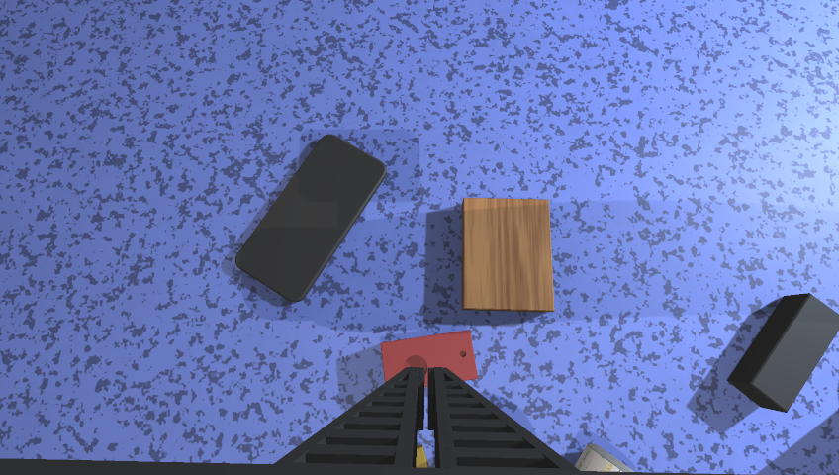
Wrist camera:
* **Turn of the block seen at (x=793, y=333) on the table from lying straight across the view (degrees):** 49
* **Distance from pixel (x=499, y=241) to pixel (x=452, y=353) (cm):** 10.3
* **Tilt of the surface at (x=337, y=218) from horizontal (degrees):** 0
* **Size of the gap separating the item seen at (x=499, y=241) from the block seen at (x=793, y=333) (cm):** 15.5
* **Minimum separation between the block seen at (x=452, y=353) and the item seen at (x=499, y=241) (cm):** 1.7
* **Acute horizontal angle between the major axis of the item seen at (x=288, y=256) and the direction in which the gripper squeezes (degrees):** 59
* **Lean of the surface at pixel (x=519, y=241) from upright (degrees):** 90
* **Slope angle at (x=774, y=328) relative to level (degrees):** 90
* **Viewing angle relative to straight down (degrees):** 14
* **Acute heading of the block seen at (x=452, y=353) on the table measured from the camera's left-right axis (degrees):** 8
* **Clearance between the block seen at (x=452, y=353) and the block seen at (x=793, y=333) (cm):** 21.0
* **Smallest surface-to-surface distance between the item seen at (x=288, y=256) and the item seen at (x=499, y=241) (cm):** 7.7
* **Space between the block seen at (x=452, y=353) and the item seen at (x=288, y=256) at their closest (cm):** 8.0
